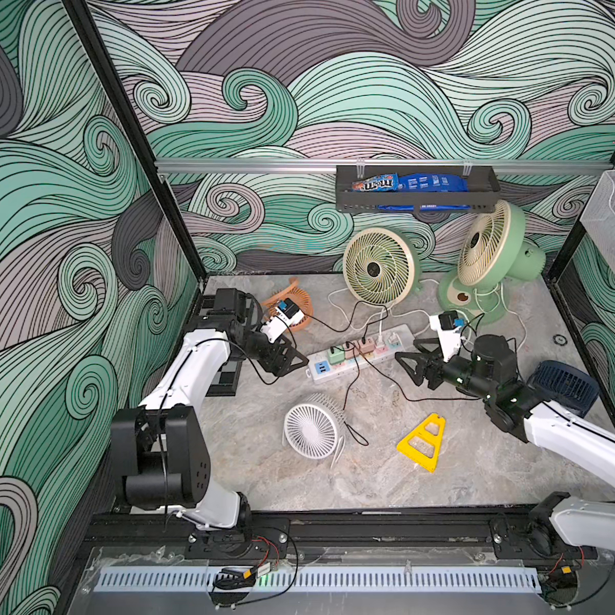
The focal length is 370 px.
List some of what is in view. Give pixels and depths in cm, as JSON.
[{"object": "white perforated cable duct", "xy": [160, 579], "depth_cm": 70.9}, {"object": "black cable white fan", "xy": [314, 428], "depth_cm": 79.7}, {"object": "yellow triangular plastic frame", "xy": [421, 446], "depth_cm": 87.0}, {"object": "dark blue small fan", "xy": [574, 388], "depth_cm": 83.0}, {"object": "small white desk fan", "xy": [312, 427], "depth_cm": 79.9}, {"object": "cream green round fan", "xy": [382, 266], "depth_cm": 105.2}]
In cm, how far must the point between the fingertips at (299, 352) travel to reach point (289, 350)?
9.1
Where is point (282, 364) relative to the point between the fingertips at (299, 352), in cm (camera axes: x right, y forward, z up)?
-1.8, -9.5, -1.1
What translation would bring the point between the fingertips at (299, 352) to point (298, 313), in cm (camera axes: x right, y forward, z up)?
1.0, -7.6, 9.2
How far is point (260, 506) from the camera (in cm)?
79.1
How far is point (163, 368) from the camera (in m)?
1.054
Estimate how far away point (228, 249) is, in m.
1.207
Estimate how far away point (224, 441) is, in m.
0.885
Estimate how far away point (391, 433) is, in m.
0.894
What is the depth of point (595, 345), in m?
1.068
